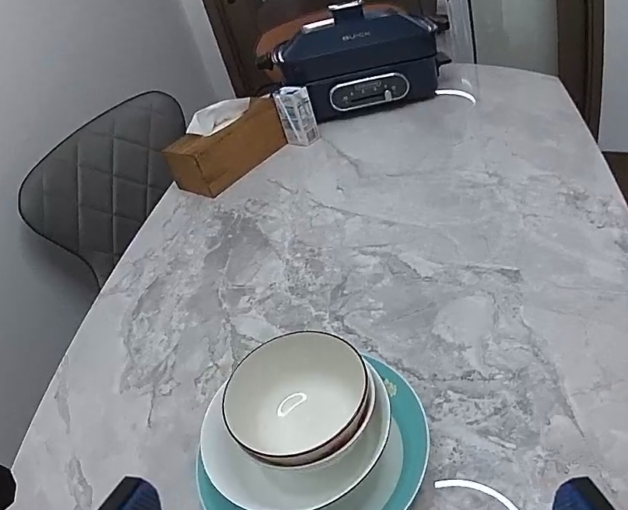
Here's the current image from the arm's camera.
1. How far into the scene is the surface at (525,280), counting from the camera?
Options: 453.2cm | 220.2cm | 106.9cm | 51.9cm
51.9cm
2. how far between the surface at (487,32) and the surface at (525,280)
Options: 120.1cm | 203.7cm
203.7cm
3. Compare the depth of the surface at (258,441) and the surface at (487,32); which is closer to the camera?
Options: the surface at (487,32) | the surface at (258,441)
the surface at (258,441)
4. What is the distance between the surface at (605,26) and the surface at (389,372), measured point to point?
Options: 215.0cm | 401.6cm | 750.0cm | 115.1cm
215.0cm
